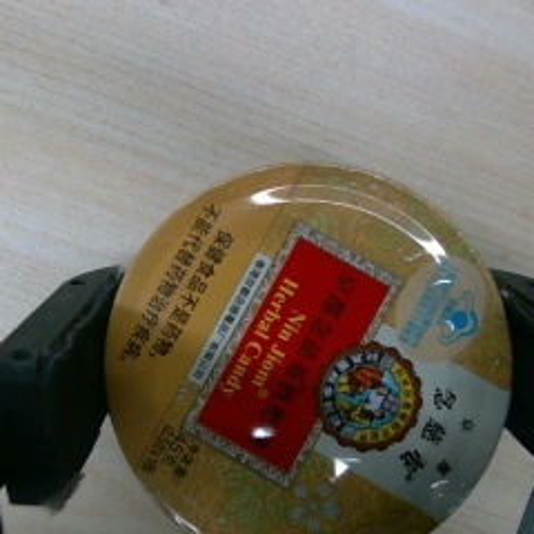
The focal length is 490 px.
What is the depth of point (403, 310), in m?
0.072
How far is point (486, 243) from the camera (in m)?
0.109
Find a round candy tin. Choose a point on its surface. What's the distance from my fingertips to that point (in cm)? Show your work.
Where the fingertips would meet: at (295, 294), depth ~ 11.2 cm
Round candy tin: at (308, 341), depth ~ 7.1 cm
Forward = object depth - fingertip depth = 7.1 - 11.2 = -4.1 cm
Right of the fingertips ~ -0.1 cm
Down from the fingertips ~ 0.5 cm
Distance = sqrt(forward**2 + right**2 + down**2) = sqrt((-4.1)**2 + (-0.1)**2 + 0.5**2) = 4.1 cm
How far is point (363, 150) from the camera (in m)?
0.106
